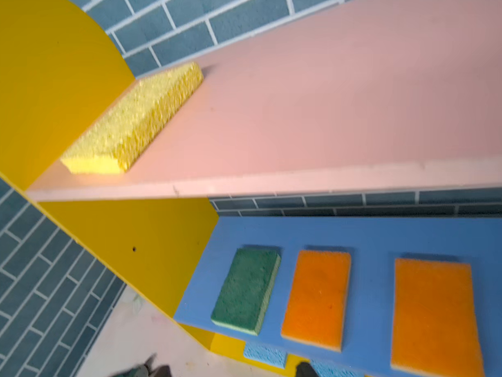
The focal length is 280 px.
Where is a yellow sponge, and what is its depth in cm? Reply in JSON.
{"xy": [113, 143], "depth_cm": 20.1}
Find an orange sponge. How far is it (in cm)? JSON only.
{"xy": [437, 350], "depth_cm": 26.6}
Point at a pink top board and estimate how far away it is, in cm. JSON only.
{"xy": [448, 82], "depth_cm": 12.3}
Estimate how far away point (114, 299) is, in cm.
79.9
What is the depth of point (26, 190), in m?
0.265
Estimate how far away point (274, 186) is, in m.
0.138
